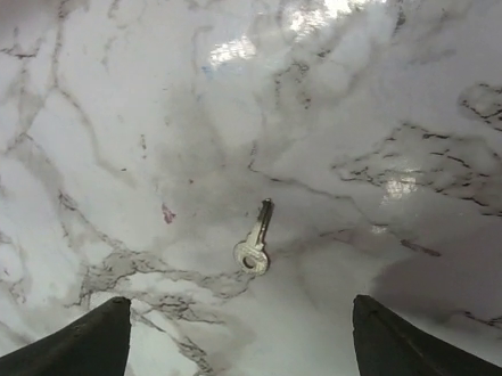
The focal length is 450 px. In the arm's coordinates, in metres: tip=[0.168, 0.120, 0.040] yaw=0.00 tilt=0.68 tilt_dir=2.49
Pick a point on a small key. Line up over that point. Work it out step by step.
Small key: at (249, 254)
Going straight down, the gripper lands at: (282, 269)
Gap right in the picture ≈ -0.014 m
Gap up in the picture ≈ 0.002 m
Picture right, in the arm's axes = (cos(yaw), sin(yaw)) = (cos(0.00), sin(0.00)) = (1.000, 0.000)
Picture up, in the arm's axes = (-sin(yaw), cos(yaw)) = (0.000, 1.000)
Move = gap right * picture right + gap up * picture up = -0.014 * (1.000, 0.000) + 0.002 * (0.000, 1.000) = (-0.014, 0.002) m
Goal = tip + move = (0.168, 0.120) + (-0.014, 0.002) = (0.154, 0.122) m
Distance to move = sqrt((-0.014)^2 + 0.002^2) = 0.014 m
Already lined up (within 0.02 m)? 0.014 < 0.02, so yes
